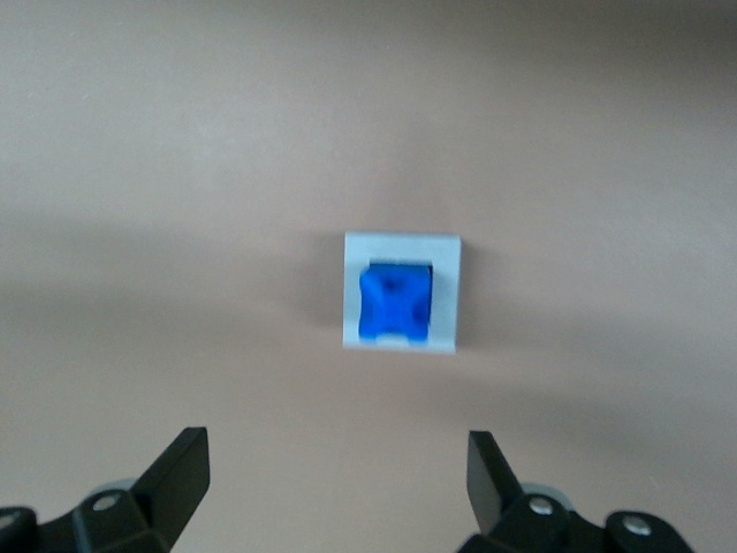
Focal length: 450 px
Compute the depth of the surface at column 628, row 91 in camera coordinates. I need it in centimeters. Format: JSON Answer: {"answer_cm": 38.7}
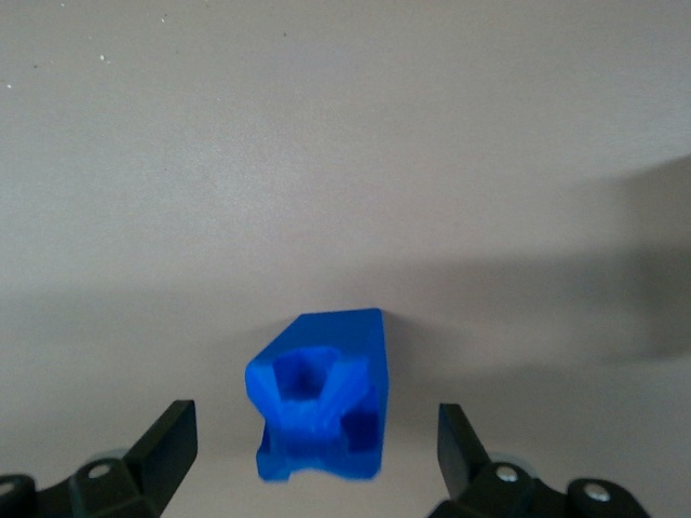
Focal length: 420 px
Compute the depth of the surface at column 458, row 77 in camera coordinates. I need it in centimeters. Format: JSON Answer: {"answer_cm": 20.1}
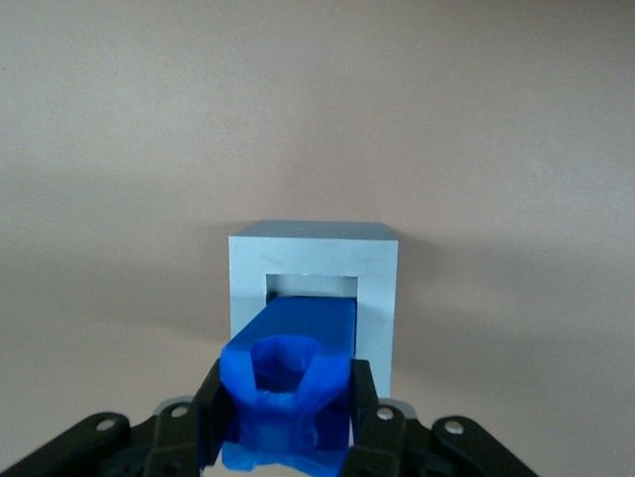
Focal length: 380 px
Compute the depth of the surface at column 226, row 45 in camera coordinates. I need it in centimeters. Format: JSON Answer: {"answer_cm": 25.7}
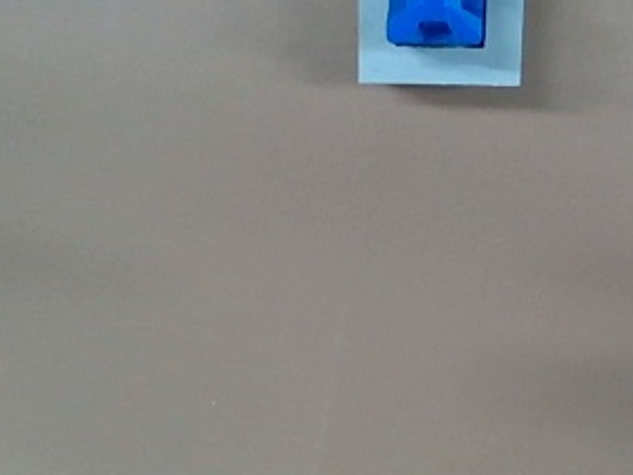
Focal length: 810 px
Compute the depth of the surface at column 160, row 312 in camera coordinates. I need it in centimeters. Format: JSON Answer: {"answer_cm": 58.3}
